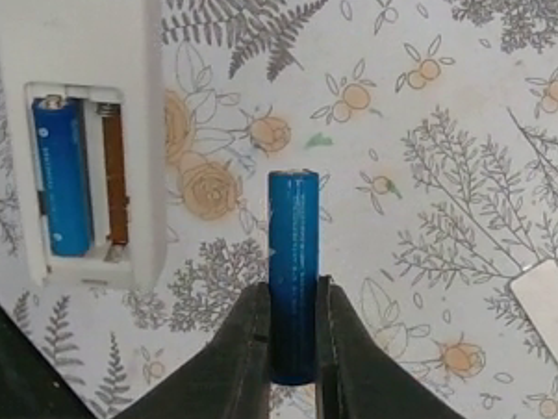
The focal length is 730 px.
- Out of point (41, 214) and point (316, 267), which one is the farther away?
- point (41, 214)
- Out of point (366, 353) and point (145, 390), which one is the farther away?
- point (145, 390)
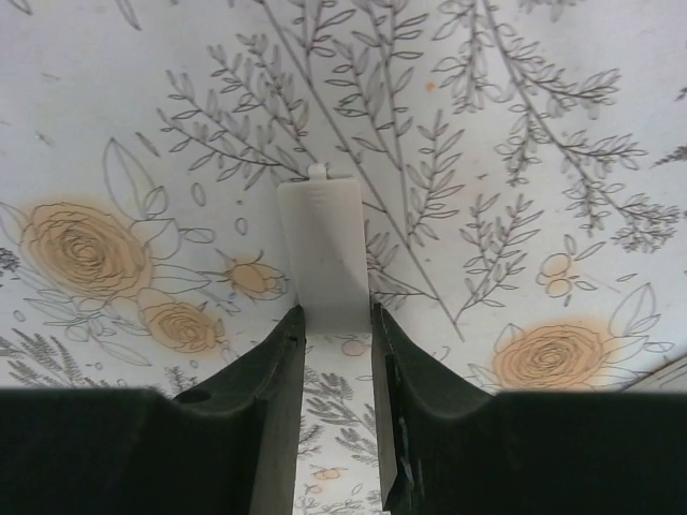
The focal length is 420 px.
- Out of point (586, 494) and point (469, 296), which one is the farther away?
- point (469, 296)
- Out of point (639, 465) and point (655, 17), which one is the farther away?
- point (655, 17)
